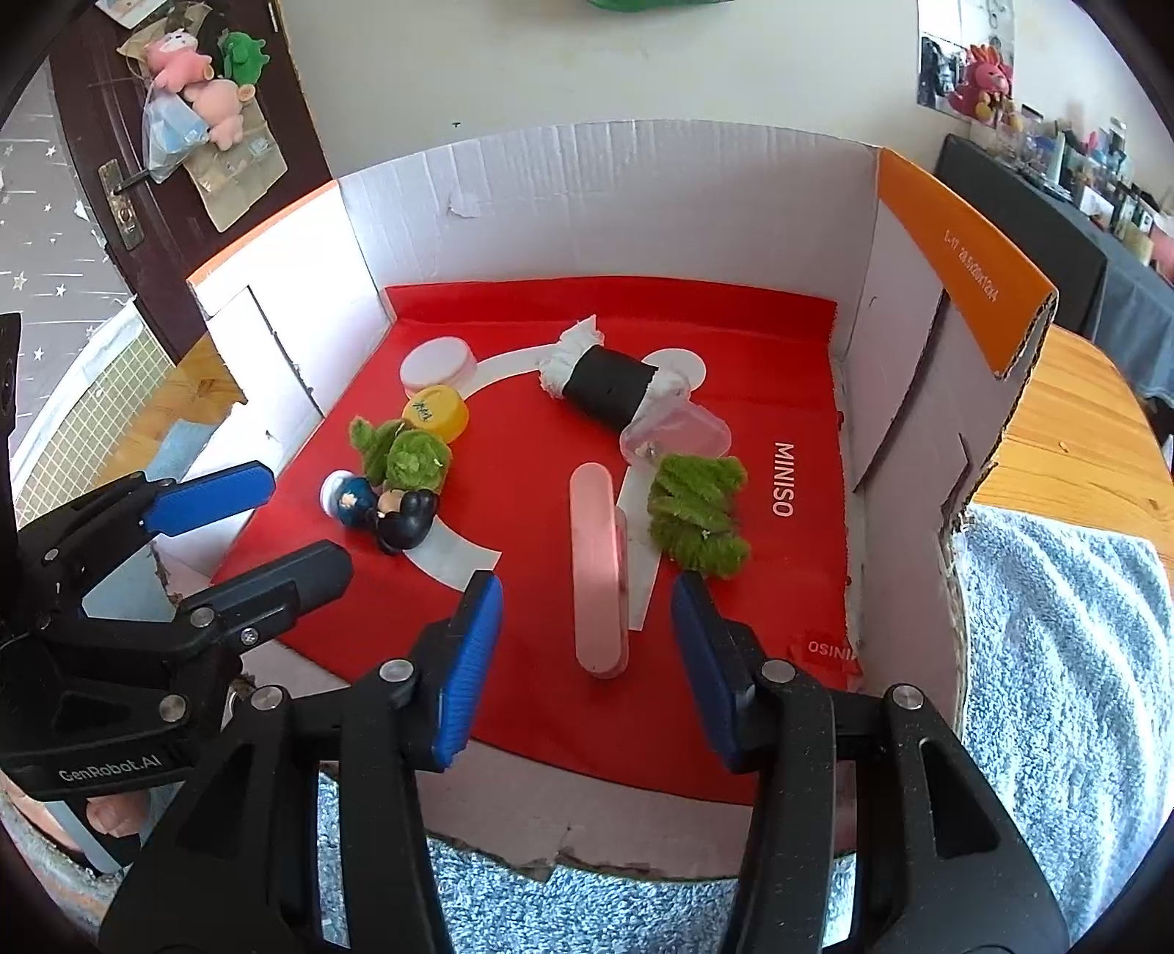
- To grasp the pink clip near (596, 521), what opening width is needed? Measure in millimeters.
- Roughly 14 mm.
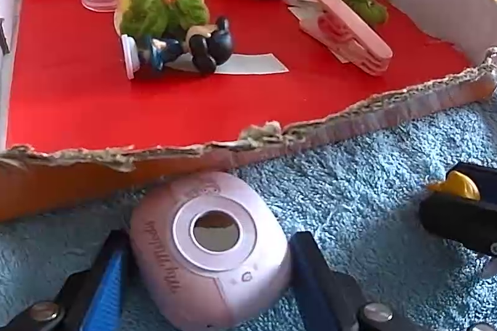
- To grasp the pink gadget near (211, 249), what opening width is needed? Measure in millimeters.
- Roughly 42 mm.
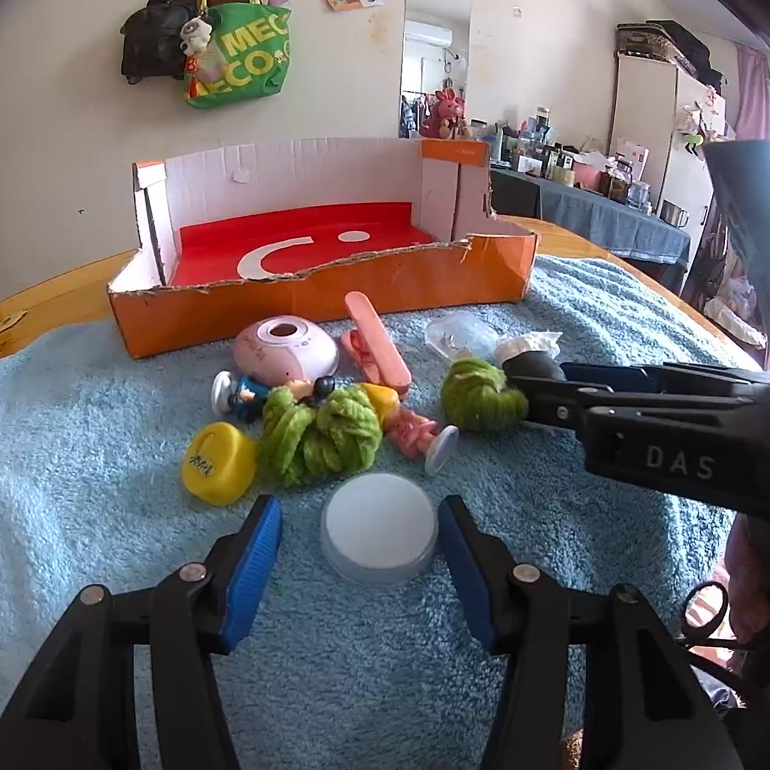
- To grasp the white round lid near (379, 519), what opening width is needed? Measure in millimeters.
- Roughly 36 mm.
